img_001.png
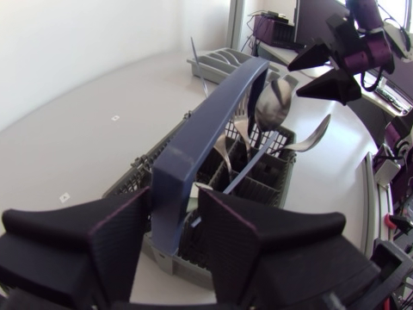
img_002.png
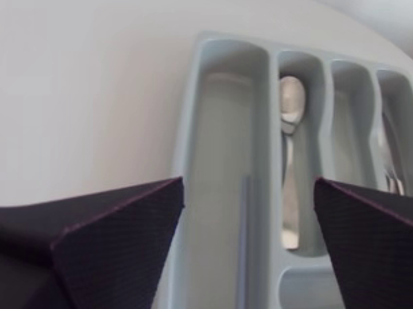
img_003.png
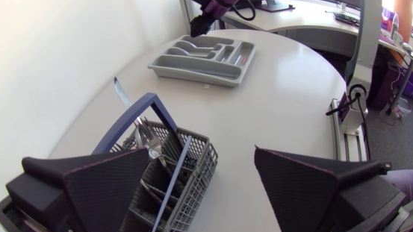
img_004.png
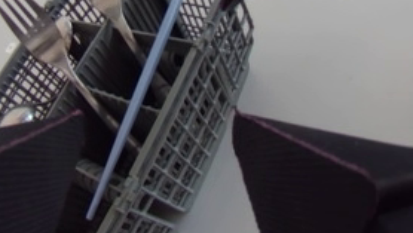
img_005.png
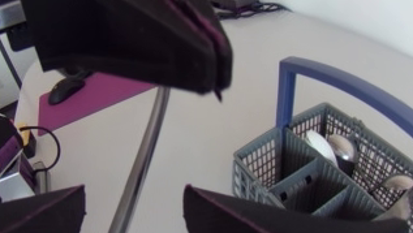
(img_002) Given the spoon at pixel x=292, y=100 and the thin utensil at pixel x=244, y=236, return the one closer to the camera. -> thin utensil
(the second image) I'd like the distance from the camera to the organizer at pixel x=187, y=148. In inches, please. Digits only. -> 10.4
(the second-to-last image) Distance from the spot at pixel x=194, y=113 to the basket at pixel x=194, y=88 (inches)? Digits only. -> 0.6
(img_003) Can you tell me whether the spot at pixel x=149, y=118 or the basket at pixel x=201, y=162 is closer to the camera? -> basket at pixel x=201, y=162
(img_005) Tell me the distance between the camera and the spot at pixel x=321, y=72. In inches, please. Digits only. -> 9.6
